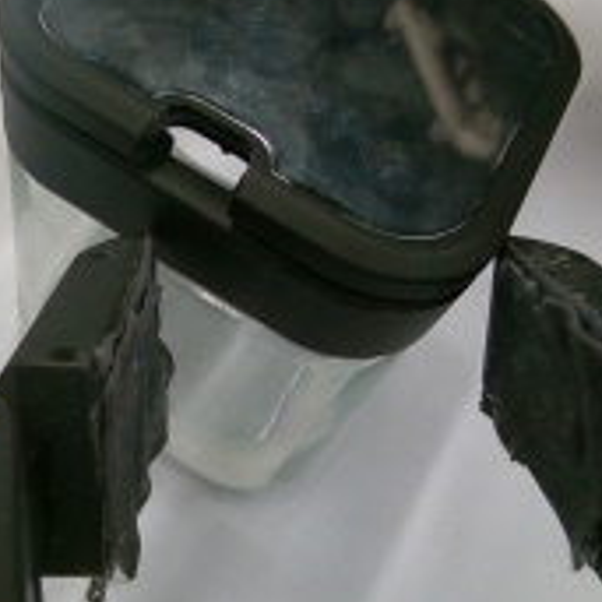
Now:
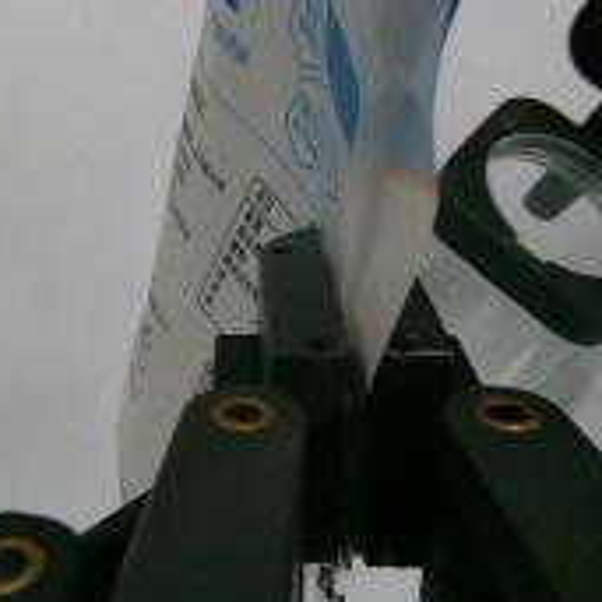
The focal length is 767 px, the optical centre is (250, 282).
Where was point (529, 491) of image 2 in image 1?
on the gripper
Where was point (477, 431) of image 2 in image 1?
on the gripper
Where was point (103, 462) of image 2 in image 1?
out of view
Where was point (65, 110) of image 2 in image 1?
out of view
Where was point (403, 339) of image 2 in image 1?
on the gripper
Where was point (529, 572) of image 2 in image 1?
on the gripper
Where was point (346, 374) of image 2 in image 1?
on the gripper
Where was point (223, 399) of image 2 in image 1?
on the gripper
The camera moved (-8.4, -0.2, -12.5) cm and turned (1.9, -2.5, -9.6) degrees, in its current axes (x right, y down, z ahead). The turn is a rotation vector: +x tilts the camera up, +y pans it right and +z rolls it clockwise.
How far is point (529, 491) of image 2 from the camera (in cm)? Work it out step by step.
Same point in image 1: it moves with the camera, so can't triangulate
Estimated depth ~ 6.3 cm
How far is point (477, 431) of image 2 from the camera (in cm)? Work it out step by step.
Same point in image 1: it moves with the camera, so can't triangulate
Estimated depth ~ 7.2 cm
